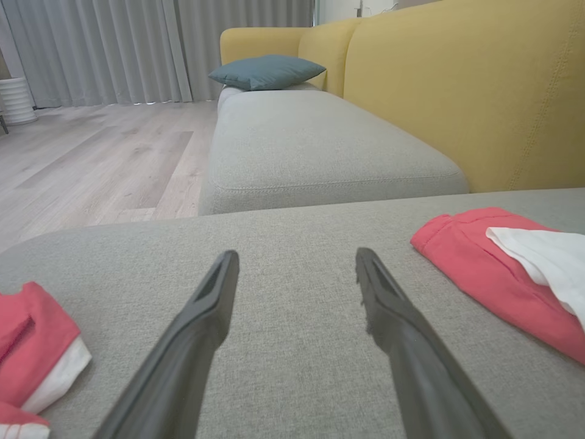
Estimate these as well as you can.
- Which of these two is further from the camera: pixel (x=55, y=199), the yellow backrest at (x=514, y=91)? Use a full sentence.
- Seen from the camera, of pixel (x=55, y=199) and the yellow backrest at (x=514, y=91) the further one is pixel (x=55, y=199).
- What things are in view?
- A grey and yellow sofa, a blue pillow, red and white cloth items, a curtain, a wood-look floor, a ribbed white object and two gripper fingers are in view.
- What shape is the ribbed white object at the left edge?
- It looks roughly cylindrical, with horizontal ridges around it.
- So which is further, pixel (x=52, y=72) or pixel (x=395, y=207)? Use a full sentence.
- Depth comparison of pixel (x=52, y=72) and pixel (x=395, y=207): the farther is pixel (x=52, y=72).
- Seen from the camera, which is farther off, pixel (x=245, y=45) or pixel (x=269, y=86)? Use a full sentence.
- From the camera's viewpoint, the farther of pixel (x=245, y=45) and pixel (x=269, y=86) is pixel (x=245, y=45).
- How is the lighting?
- The lighting is soft and even, with no harsh shadows.
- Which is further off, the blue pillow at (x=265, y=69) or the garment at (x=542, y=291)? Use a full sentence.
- Comparing how far the blue pillow at (x=265, y=69) and the garment at (x=542, y=291) are from the camera, the farther is the blue pillow.
